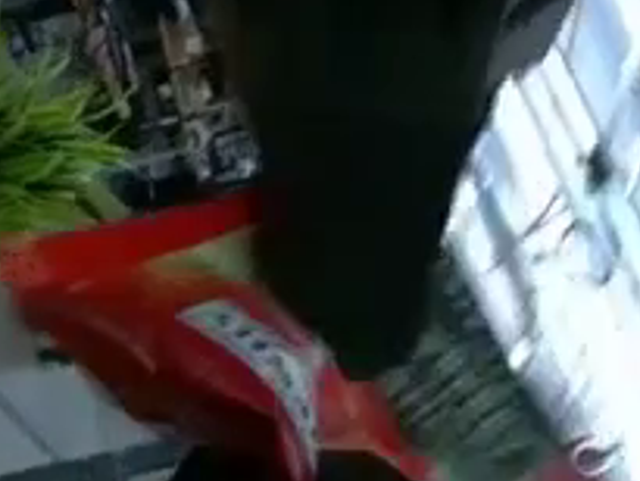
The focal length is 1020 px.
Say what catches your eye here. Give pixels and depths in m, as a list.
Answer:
- sachet (238, 395): 0.095 m

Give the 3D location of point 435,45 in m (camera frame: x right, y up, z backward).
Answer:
(0.014, 0.025, -0.135)

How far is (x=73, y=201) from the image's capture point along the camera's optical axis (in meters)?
0.47

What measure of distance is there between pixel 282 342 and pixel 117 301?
0.059 feet

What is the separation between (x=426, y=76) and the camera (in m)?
0.14

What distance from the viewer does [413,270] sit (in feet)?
0.44

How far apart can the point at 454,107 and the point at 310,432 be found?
0.174 ft

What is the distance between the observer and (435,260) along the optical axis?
136 mm

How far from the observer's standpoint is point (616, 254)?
4.09 metres

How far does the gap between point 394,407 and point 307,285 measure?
0.02 meters

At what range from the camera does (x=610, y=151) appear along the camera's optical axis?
4103mm

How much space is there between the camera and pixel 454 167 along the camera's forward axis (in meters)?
0.14

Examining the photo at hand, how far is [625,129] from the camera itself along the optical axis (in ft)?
13.32

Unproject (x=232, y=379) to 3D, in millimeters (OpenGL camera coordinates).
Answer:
(-9, -13, -97)
